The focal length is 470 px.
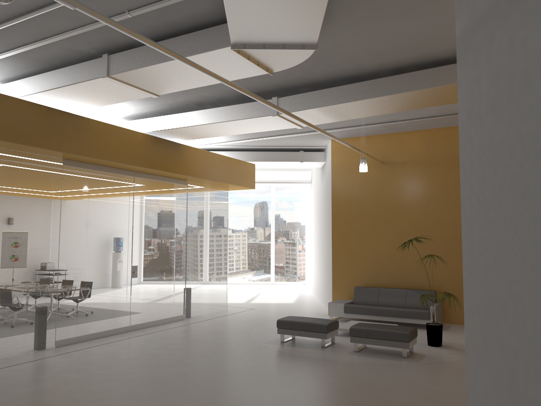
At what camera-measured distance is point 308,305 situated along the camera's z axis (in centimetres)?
1344

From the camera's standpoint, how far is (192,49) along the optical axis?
576cm

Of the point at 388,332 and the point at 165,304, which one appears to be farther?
the point at 165,304

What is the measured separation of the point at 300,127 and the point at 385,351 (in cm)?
428

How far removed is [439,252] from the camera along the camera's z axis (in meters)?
10.8

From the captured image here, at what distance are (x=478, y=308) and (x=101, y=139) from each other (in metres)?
6.96

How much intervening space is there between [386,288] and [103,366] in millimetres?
6586

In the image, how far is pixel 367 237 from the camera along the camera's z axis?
11629 millimetres

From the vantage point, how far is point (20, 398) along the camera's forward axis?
547 centimetres

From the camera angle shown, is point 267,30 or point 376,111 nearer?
point 267,30

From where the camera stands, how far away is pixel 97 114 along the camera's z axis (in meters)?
9.92

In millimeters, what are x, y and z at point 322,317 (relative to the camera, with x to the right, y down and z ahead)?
(1266, 2782, 11394)

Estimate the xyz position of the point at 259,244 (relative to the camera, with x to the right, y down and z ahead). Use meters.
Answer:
(-0.46, 1.78, 20.10)

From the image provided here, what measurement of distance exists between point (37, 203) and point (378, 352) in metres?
6.21

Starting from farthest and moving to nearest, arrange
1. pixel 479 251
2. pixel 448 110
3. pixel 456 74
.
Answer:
pixel 448 110, pixel 456 74, pixel 479 251

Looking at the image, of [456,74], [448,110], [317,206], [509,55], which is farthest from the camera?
[317,206]

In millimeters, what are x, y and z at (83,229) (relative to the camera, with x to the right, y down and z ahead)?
(-3449, 493, 8653)

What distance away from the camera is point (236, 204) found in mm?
20243

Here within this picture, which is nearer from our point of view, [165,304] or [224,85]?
[224,85]

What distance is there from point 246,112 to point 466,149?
5.05 meters

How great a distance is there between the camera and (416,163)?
1117cm

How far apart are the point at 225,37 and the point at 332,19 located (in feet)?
4.27

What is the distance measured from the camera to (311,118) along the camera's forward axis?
8.36m
